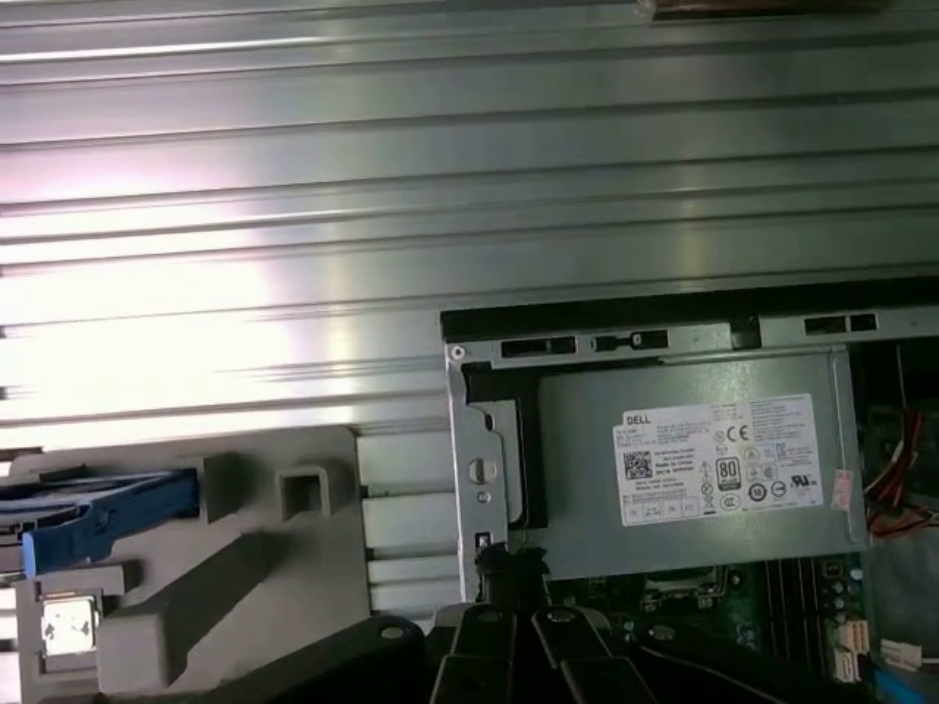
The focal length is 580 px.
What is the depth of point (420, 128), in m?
0.380
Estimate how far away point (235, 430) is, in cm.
37.0
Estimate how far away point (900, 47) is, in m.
0.390
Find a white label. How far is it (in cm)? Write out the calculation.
Pixel: (722, 458)
Edge pixels: (618, 469), (816, 448)
Span in pixels = √((816 − 618)² + (469 − 448)²) = 199 px
Real span ≈ 7.6 cm
Depth = focal length × real span ÷ span in pixels = 580 × 7.6 ÷ 199 = 22.2 cm
